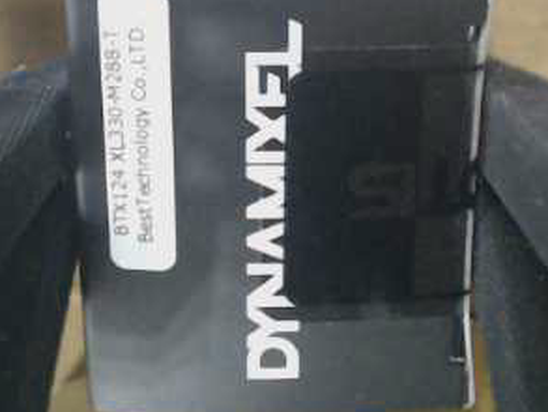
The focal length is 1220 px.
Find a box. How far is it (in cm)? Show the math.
Location: (279, 32)
Opposite edges: (77, 146), (475, 146)
Size in pixels = 475 - 77 = 398 px
True size: about 4.5 cm
Depth = focal length * true size / size in pixels = 1220 * 4.5 / 398 = 13.8 cm
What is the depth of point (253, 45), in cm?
13.4
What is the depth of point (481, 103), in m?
0.130
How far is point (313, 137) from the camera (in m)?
0.138
